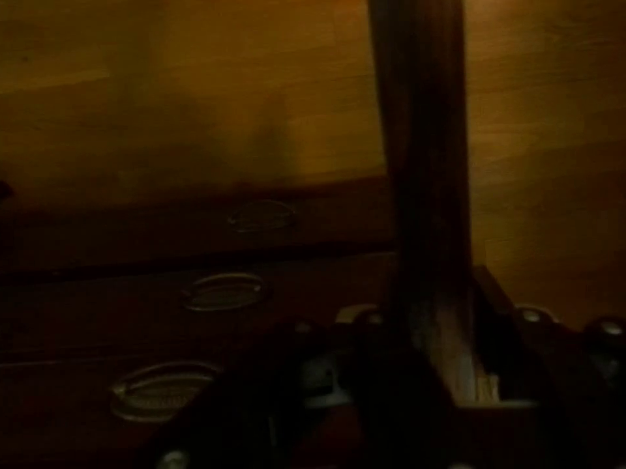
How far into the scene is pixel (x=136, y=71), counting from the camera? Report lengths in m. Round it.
0.91 m
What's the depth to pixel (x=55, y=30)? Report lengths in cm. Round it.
90 cm
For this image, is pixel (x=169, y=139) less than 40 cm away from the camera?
no
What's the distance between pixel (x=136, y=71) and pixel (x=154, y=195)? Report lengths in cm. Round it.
24 cm
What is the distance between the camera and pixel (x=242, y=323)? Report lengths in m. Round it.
0.50 m
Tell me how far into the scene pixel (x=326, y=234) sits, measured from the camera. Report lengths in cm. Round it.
63 cm
